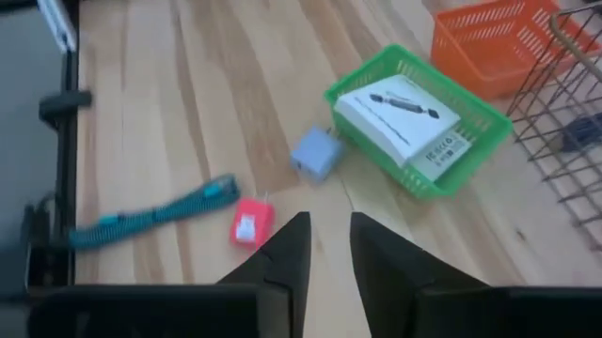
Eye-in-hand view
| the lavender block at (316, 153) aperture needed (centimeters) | 4.3 |
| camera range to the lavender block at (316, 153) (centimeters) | 31.1 |
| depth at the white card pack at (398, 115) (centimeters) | 28.2 |
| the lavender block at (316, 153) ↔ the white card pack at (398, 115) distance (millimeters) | 87 |
